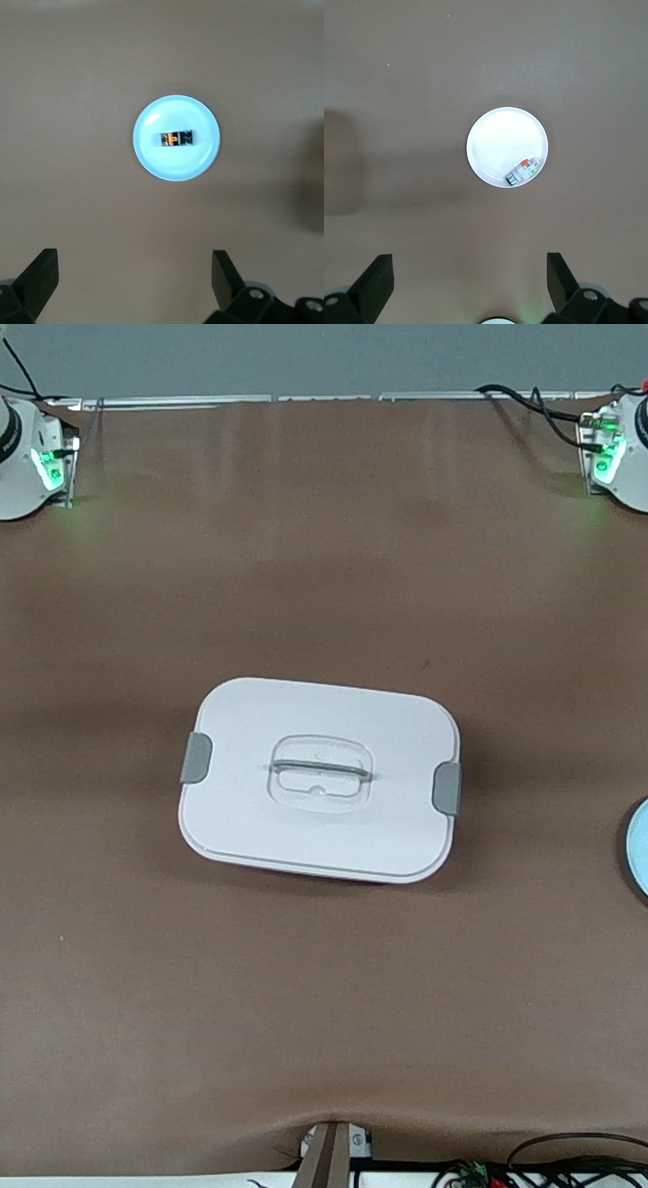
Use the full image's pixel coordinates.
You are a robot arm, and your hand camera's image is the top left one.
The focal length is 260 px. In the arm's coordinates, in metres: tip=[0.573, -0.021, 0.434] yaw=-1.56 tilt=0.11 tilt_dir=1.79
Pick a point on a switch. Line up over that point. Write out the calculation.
Switch: at (175, 138)
Going straight down, the gripper lands at: (167, 171)
Error right in the image ≈ 0.018 m
Error up in the image ≈ 0.074 m
Image right, in the arm's axes = (cos(yaw), sin(yaw)) = (cos(-1.56), sin(-1.56)) = (0.011, -1.000)
Image up, in the arm's axes = (-sin(yaw), cos(yaw)) = (1.000, 0.011)
Move = error right × image right + error up × image up = 0.018 × (0.011, -1.000) + 0.074 × (1.000, 0.011) = (0.074, -0.017) m
Target = tip + move = (0.573, -0.021) + (0.074, -0.017) = (0.647, -0.038) m
Length of the move = √(0.074² + (-0.017)²) = 0.076 m
Lined up before moving (within 0.02 m)? 0.076 ≥ 0.02, so no
